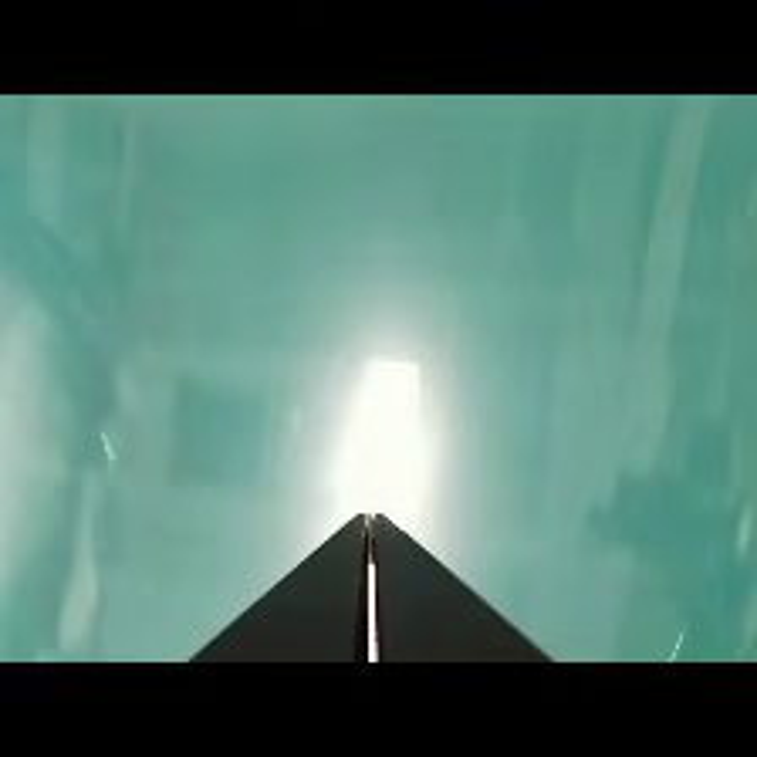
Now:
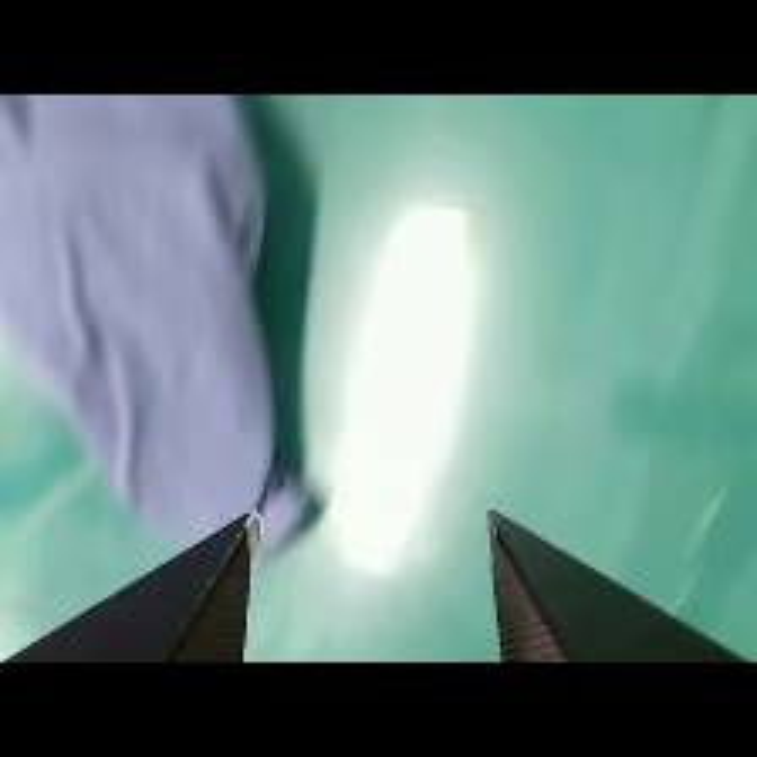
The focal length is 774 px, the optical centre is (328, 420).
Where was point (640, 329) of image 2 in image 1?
[528, 519]
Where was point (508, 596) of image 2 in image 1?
on the gripper
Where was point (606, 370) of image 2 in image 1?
[504, 558]
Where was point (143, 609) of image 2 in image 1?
on the gripper
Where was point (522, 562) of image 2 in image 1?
on the gripper
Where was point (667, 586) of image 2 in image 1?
out of view
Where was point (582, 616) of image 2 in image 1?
on the gripper
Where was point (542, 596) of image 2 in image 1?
on the gripper
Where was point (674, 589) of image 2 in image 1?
out of view
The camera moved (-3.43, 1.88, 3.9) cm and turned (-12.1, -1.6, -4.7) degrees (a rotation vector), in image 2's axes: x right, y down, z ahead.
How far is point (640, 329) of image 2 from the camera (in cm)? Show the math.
Match in image 1: (528, 519)
Lens distortion: small
Without the rotation = (528, 519) rotated by (12.1, 1.6, 4.7) degrees = (548, 372)
Disparity in x = 548 - 640 = -92 px
Pixels from centre = 548 - 328 = 220 px
Depth = (focal length * move right - pixels from centre * move ahead) / disparity = (774 * (-3.43) - 220 * 3.9) / (-92) = (-2654.82 - 858) / (-92) = -3512.82 / (-92) = 38.2 cm
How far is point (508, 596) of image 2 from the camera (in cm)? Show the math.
Match in image 1: it moves with the camera, so can't triangulate
Depth by eye ~ 15.5 cm
